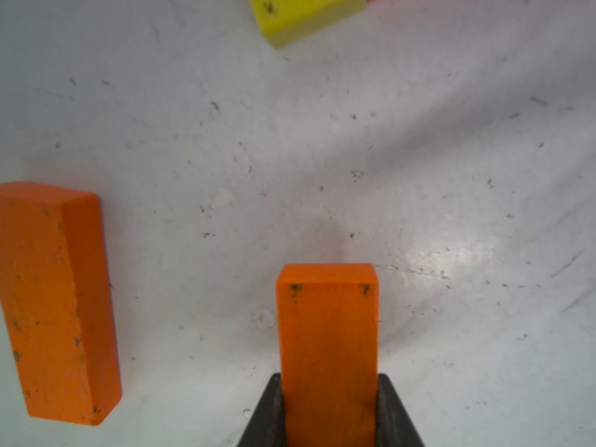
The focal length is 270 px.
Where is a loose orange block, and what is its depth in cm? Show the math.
Location: (50, 299)
Edge pixels: (35, 183), (65, 421)
Size in pixels = √((65 - 35)² + (421 - 183)²) = 240 px
Actual size ≈ 8.8 cm
Distance = focal length × actual size / size in pixels = 270 × 8.8 / 240 = 9.9 cm
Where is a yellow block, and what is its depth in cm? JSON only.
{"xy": [301, 8], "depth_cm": 6.6}
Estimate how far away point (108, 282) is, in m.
0.105
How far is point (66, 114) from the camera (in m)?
0.088
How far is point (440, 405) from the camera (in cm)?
11.8
